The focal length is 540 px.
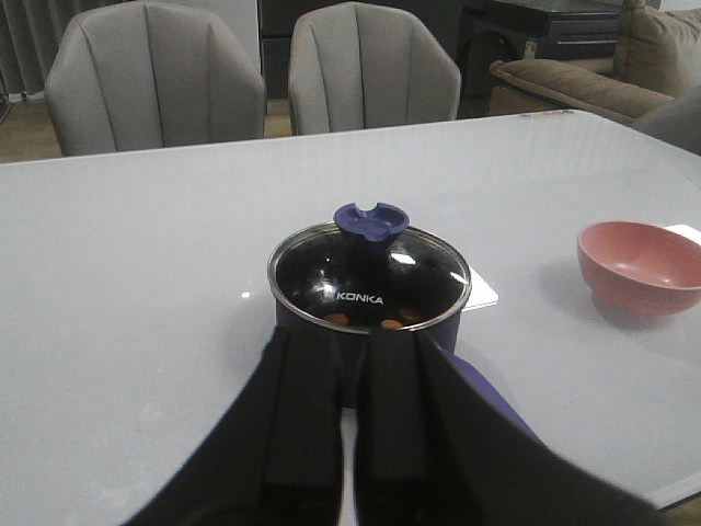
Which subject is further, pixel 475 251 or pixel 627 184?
pixel 627 184

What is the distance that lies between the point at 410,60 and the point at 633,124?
60.0 centimetres

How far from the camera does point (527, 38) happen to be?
206.8 centimetres

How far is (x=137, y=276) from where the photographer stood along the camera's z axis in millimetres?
592

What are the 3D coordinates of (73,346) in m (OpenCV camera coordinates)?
(-0.253, 0.098, 0.494)

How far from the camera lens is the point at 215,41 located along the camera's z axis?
1.305 meters

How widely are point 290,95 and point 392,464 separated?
1.303 meters

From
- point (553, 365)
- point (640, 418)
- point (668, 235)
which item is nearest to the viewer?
point (640, 418)

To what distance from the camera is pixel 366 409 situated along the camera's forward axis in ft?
0.305

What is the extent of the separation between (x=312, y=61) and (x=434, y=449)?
4.492 feet

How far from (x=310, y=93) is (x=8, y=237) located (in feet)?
2.764

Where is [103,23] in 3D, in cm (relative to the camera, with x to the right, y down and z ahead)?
(-56.8, -49.2, 124.1)

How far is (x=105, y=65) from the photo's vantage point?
1.248 metres

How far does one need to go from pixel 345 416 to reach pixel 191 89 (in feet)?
3.693

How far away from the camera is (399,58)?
1.459 metres

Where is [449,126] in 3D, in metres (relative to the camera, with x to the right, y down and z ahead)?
(0.196, -0.223, 1.072)

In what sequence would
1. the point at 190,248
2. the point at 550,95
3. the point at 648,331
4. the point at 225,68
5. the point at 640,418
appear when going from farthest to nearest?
the point at 550,95 > the point at 225,68 > the point at 190,248 > the point at 648,331 > the point at 640,418

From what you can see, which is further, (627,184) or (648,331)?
(627,184)

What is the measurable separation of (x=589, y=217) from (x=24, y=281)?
702 mm

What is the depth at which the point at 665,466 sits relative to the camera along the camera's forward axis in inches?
15.69

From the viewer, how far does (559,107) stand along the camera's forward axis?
1.732 m

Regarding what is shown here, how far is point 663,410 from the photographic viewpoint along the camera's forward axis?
1.462 ft

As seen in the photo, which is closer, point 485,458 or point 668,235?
point 485,458
